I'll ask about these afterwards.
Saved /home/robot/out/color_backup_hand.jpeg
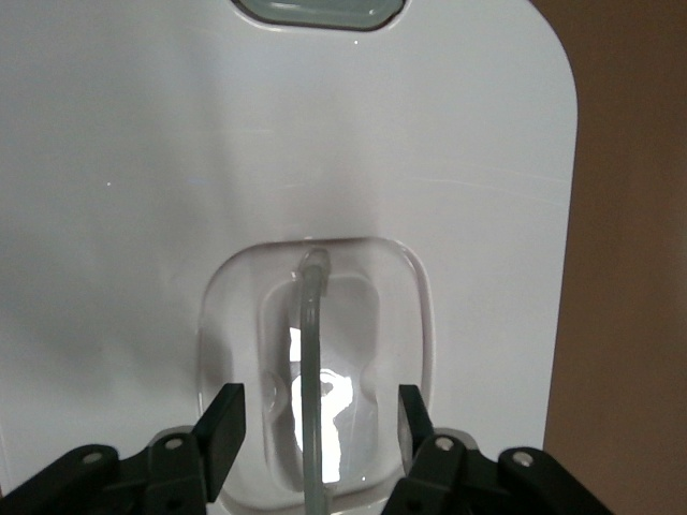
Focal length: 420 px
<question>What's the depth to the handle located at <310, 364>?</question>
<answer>16.1 centimeters</answer>
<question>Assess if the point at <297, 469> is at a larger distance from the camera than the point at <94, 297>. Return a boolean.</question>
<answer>true</answer>
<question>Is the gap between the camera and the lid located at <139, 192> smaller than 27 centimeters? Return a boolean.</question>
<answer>true</answer>
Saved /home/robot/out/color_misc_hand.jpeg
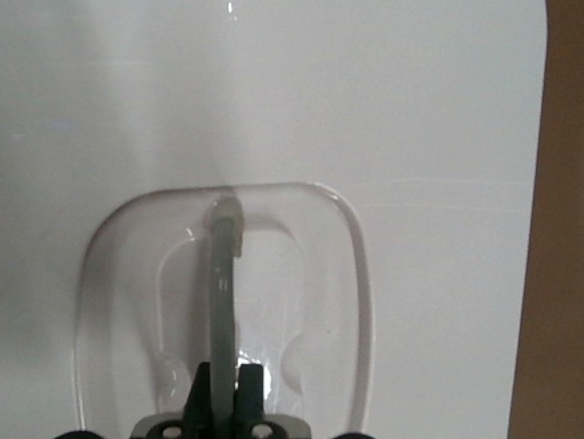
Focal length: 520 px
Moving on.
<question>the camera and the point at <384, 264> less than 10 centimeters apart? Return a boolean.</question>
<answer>false</answer>
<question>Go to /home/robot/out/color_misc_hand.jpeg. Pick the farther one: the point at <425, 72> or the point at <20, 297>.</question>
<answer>the point at <425, 72></answer>
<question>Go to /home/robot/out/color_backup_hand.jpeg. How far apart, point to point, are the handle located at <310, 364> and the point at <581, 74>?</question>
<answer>33.9 centimeters</answer>
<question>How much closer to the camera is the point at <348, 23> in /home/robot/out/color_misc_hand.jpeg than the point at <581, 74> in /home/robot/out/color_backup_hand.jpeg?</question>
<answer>17.6 centimeters</answer>
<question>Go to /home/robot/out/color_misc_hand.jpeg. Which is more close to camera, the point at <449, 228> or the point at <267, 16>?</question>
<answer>the point at <267, 16></answer>
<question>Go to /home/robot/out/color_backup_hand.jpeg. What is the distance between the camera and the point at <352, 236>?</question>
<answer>16.7 centimeters</answer>
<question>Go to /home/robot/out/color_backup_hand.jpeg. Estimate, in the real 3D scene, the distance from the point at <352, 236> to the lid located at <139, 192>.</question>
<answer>8.0 centimeters</answer>
